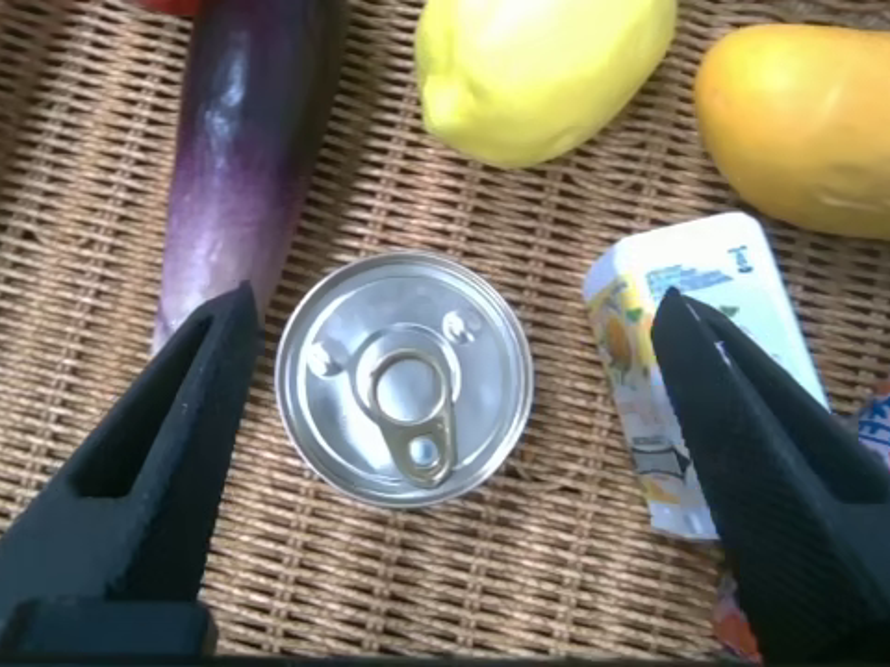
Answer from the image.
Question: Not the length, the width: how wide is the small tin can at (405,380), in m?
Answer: About 0.064 m

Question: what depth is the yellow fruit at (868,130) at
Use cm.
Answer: About 16.0 cm

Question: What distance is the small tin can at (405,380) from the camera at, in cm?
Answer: About 15.1 cm

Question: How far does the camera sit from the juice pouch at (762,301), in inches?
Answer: About 6.0 in

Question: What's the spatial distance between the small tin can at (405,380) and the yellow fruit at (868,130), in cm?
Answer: About 14.2 cm

